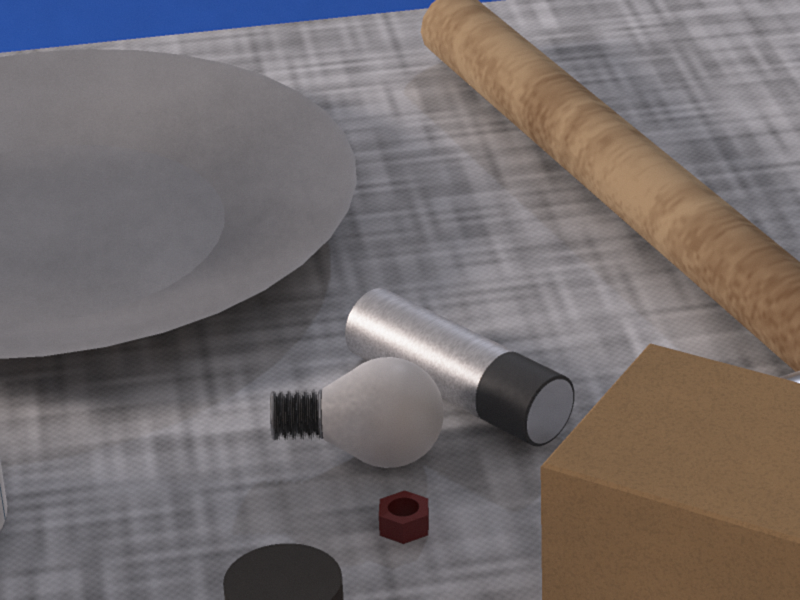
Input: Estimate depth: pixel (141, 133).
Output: Approximately 0.823 m
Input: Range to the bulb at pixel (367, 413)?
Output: Approximately 0.646 m
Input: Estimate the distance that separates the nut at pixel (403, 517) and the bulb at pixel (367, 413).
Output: Approximately 0.031 m
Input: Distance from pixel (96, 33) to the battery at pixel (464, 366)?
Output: Approximately 2.265 m
